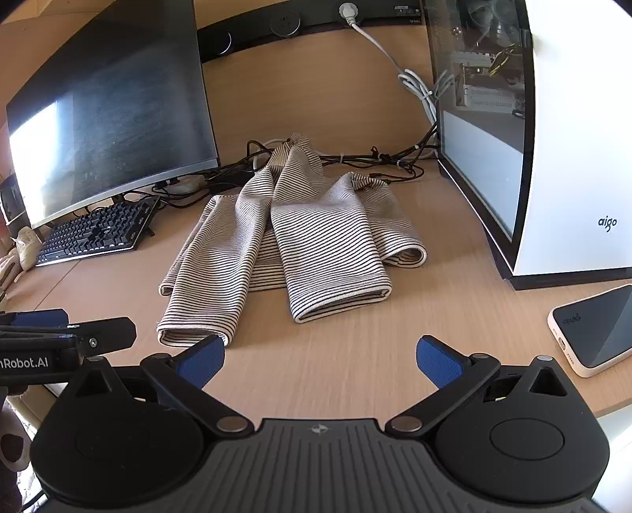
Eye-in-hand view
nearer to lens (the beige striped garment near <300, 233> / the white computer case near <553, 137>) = The white computer case
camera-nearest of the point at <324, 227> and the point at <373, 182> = The point at <324, 227>
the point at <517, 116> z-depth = 18.2 cm
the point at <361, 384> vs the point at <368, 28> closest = The point at <361, 384>
